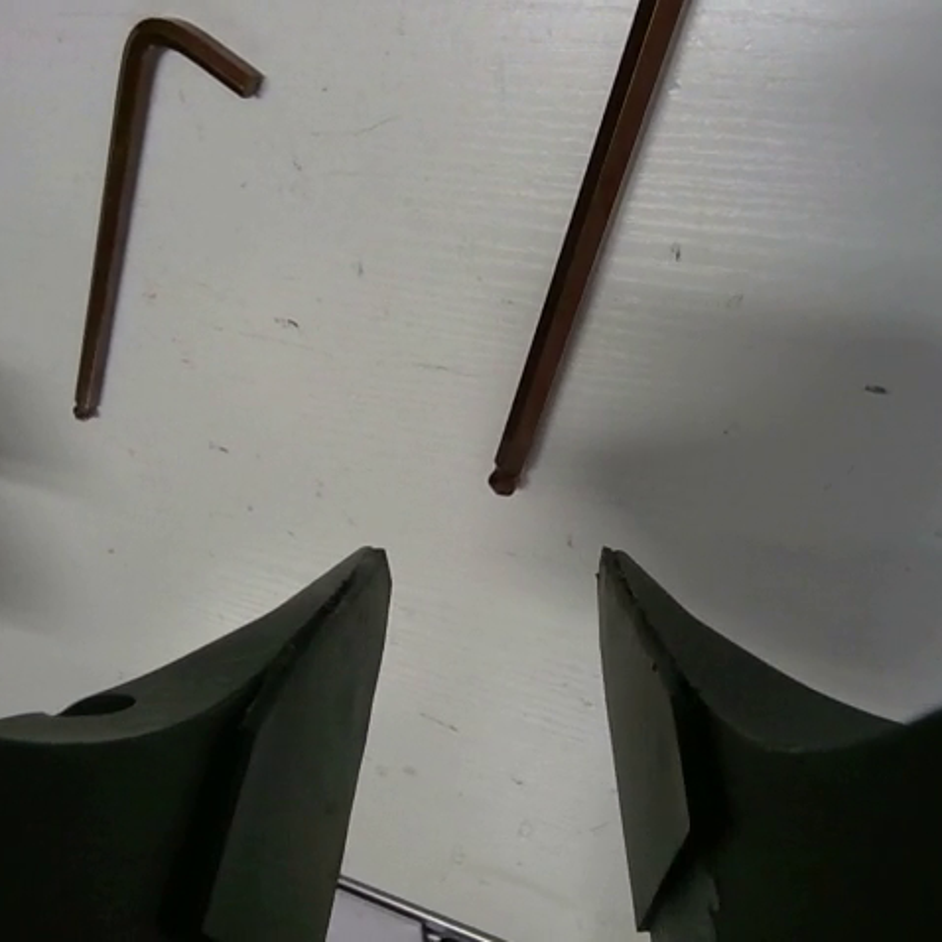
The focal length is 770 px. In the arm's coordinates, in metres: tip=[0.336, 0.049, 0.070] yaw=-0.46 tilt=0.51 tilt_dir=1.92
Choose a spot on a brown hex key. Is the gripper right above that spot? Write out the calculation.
Brown hex key: at (180, 36)
Where the gripper would land: (590, 430)
Gap right in the image ≈ -0.103 m
Gap up in the image ≈ 0.087 m
Image right, in the arm's axes = (cos(yaw), sin(yaw)) = (cos(-0.46), sin(-0.46)) = (0.896, -0.444)
Image up, in the arm's axes = (-sin(yaw), cos(yaw)) = (0.444, 0.896)
Move = gap right * image right + gap up * image up = -0.103 * (0.896, -0.444) + 0.087 * (0.444, 0.896) = (-0.054, 0.124) m
New position = tip + move = (0.336, 0.049) + (-0.054, 0.124) = (0.282, 0.173) m
Distance to move = sqrt((-0.054)^2 + 0.124^2) = 0.135 m
Lined up (within 0.02 m)? 0.135 >= 0.02, so no
